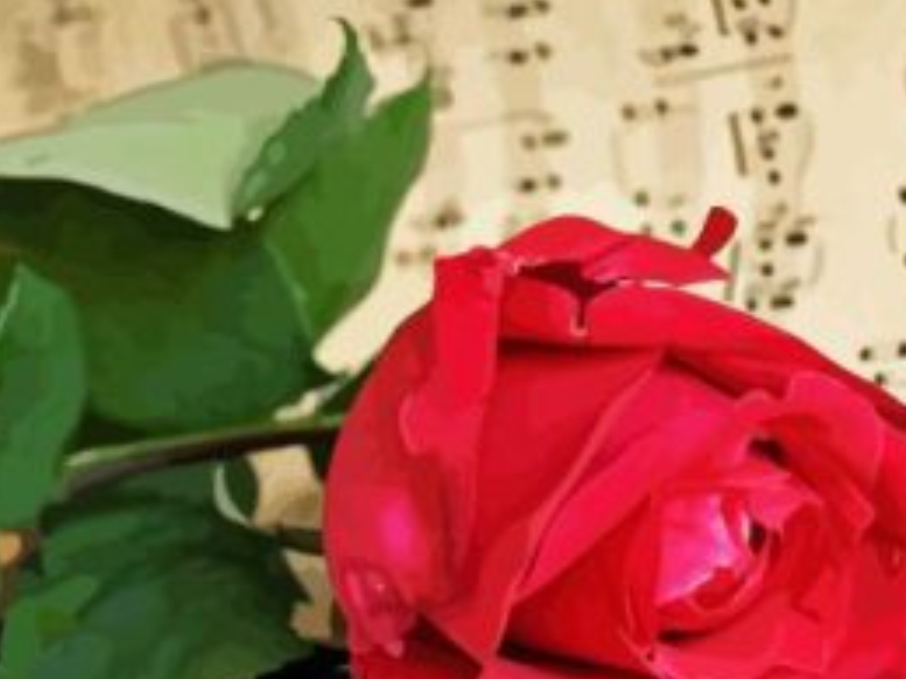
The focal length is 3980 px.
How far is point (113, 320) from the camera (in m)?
0.48
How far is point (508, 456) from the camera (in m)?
0.39
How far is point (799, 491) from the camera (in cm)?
39.2
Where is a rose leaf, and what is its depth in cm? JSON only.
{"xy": [145, 302], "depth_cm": 47.9}
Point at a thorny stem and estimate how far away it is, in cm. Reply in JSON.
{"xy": [187, 449], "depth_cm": 47.9}
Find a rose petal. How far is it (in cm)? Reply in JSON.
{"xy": [386, 505], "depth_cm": 39.8}
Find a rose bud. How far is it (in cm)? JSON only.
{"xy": [627, 533], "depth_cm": 38.8}
